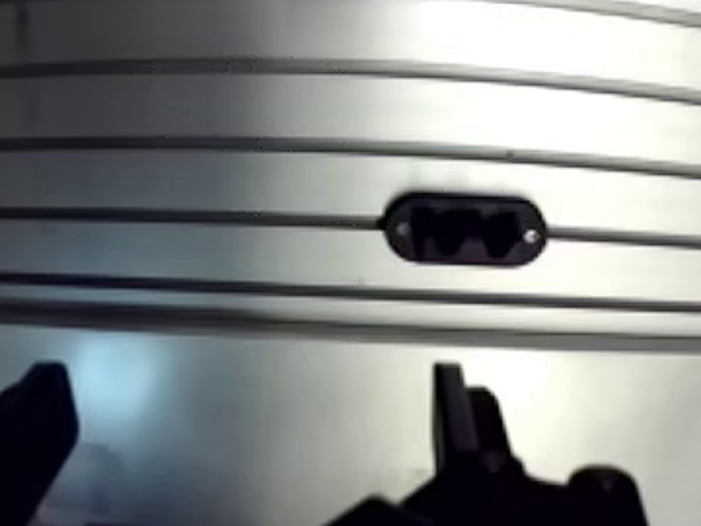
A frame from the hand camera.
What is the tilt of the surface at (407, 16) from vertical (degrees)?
90
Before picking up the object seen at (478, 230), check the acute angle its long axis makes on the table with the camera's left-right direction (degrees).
1
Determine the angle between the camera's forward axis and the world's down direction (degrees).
22
